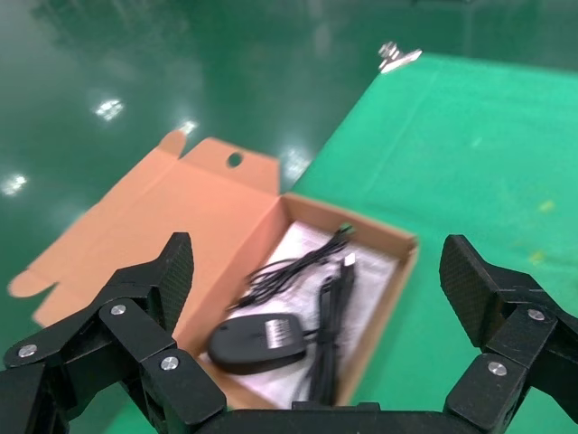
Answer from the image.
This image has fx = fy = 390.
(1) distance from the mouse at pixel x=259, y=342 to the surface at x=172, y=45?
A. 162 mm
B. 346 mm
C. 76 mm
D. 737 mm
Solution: D
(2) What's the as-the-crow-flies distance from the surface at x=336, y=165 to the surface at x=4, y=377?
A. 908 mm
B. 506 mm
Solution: B
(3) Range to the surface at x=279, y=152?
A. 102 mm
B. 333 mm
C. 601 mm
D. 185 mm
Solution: C
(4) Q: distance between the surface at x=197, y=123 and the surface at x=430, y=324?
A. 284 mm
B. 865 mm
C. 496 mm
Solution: C
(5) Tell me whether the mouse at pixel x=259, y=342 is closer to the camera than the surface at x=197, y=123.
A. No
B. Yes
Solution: B
